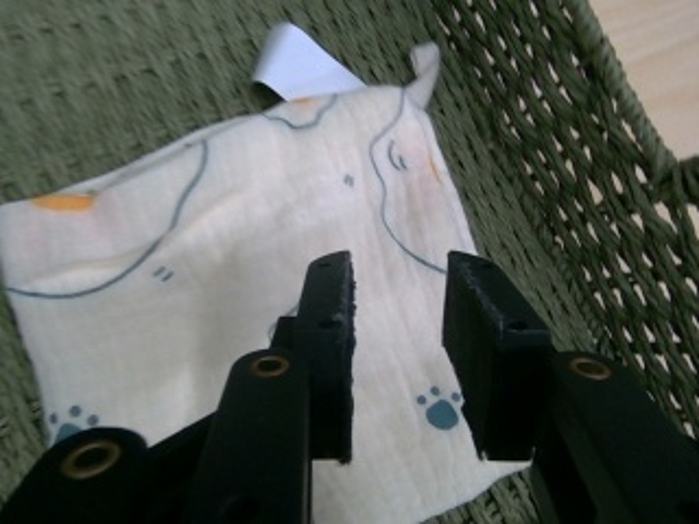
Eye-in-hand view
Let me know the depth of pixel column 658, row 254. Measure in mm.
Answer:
155 millimetres.
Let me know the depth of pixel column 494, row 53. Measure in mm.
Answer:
183 millimetres.
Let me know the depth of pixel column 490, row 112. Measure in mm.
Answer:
199 millimetres.
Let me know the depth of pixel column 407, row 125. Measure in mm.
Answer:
171 millimetres.
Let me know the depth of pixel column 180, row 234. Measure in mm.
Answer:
151 millimetres.
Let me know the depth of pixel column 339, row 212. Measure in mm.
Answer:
167 millimetres.
